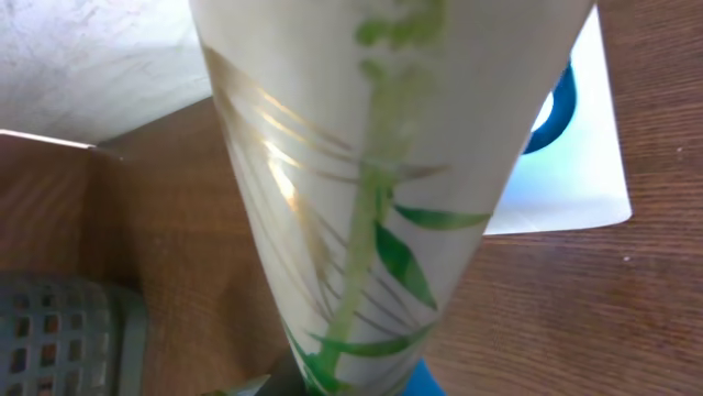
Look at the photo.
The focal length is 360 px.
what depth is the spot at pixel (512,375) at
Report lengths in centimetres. 16.9 centimetres
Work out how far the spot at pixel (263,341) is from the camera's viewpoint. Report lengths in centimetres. 29.3 centimetres
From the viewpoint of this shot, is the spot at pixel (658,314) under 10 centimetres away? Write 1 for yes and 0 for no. 0
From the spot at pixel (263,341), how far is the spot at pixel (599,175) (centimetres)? 26.7 centimetres
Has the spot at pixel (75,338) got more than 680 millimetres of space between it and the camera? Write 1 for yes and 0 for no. 0
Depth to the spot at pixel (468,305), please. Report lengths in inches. 7.3 inches
